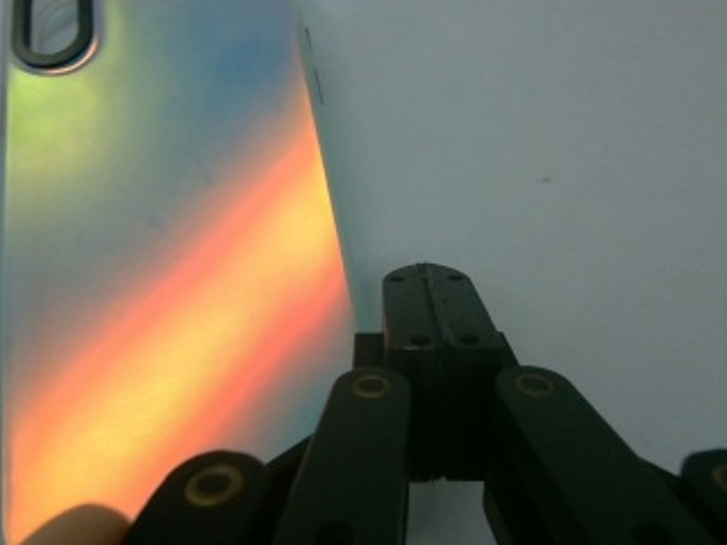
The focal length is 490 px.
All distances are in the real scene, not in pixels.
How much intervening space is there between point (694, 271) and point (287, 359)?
0.102m

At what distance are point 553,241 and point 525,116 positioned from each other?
37 mm

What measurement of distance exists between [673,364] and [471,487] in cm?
6.1

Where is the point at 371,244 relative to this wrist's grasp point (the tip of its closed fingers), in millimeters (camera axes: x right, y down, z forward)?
(-12, -14, 7)

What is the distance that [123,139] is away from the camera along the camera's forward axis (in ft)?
0.363

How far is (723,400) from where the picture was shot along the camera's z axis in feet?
0.359

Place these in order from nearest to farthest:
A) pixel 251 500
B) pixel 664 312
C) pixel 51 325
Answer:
pixel 251 500 → pixel 51 325 → pixel 664 312

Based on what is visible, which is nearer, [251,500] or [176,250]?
[251,500]

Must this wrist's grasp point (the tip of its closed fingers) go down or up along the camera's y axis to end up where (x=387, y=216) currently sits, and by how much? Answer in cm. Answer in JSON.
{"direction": "up", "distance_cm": 2.1}

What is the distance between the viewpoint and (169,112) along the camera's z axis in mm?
116

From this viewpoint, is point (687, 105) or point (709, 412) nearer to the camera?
point (709, 412)

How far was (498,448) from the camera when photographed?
6.9 cm

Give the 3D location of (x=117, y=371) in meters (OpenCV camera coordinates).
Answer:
(-0.046, 0.018, 0.093)

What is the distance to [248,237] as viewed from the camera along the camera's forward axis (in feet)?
0.333

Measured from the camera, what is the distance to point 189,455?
8.9 cm

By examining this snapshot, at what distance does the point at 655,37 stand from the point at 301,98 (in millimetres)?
107

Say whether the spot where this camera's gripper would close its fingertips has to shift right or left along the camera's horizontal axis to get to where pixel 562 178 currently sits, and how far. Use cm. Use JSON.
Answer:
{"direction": "right", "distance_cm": 3.8}

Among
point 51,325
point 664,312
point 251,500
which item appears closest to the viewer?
point 251,500

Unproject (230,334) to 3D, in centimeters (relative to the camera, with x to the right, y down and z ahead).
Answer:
(-2.5, 1.2, 9.5)

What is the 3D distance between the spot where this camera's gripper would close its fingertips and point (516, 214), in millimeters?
35

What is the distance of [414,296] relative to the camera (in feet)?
0.286

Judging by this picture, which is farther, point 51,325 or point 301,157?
point 301,157

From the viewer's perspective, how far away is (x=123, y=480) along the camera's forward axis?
0.287 feet

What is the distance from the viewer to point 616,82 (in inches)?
5.41

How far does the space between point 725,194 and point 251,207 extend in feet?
0.401

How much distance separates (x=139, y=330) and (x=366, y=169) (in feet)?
0.215

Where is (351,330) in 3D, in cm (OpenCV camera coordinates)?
(-0.2, 1.1, 9.6)
